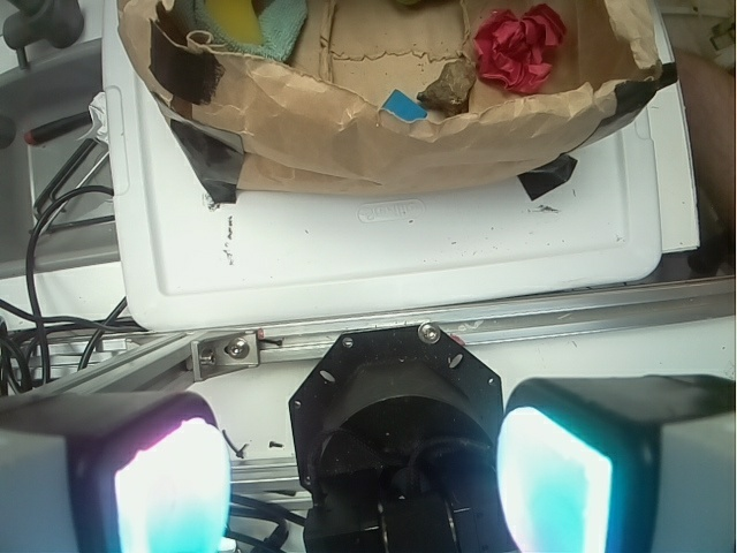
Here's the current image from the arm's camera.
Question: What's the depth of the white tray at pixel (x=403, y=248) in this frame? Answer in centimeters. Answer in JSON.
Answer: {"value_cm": 29.1}

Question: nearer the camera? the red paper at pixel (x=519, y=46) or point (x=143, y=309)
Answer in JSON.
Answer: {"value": "red paper at pixel (x=519, y=46)"}

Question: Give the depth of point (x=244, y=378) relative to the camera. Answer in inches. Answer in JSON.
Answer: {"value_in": 11.7}

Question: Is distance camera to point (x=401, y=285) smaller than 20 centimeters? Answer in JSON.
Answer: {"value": false}

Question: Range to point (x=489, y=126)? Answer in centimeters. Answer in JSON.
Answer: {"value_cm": 16.9}

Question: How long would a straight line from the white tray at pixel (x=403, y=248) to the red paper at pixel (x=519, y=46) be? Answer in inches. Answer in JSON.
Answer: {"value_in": 6.4}

